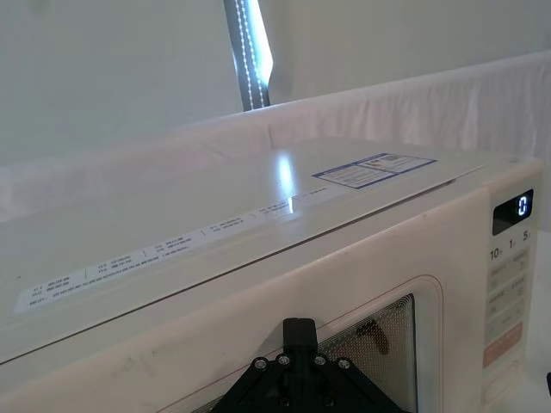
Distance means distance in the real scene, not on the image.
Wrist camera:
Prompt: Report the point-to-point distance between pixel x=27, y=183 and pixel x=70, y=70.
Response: Roughly 0.285 m.

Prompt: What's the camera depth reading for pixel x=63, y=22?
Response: 0.561 m or so.

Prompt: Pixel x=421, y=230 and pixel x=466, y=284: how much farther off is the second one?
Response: 0.038 m behind.

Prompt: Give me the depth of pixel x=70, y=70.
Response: Looks like 0.578 m.

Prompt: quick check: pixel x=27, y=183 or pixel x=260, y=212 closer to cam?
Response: The closer one is pixel x=260, y=212.

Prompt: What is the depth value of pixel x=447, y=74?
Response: Close to 0.726 m.

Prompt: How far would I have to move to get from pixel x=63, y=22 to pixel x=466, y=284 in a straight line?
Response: About 0.688 m.

